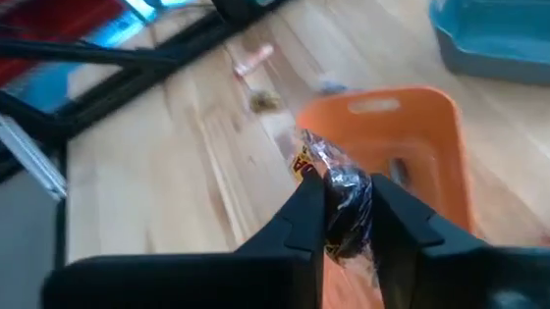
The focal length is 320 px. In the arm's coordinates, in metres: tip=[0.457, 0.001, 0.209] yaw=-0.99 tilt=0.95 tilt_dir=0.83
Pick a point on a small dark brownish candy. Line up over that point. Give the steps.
Small dark brownish candy: pixel (338, 189)
Going straight down, the gripper lands at: (348, 187)
Error right in the picture ≈ 0.001 m
Error up in the picture ≈ -0.006 m
Picture right, in the arm's axes = (cos(yaw), sin(yaw)) = (cos(-0.99), sin(-0.99)) = (0.549, -0.836)
Picture up, in the arm's axes = (-sin(yaw), cos(yaw)) = (0.836, 0.549)
Move = error right × picture right + error up × picture up = 0.001 × (0.549, -0.836) + (-0.006) × (0.836, 0.549) = (-0.004, -0.004) m
Goal = tip + move = (0.457, 0.001) + (-0.004, -0.004) = (0.453, -0.003) m
Length of the move = √((-0.004)² + (-0.004)²) = 0.006 m
Lined up already (within 0.02 m)? 0.006 < 0.02, so yes
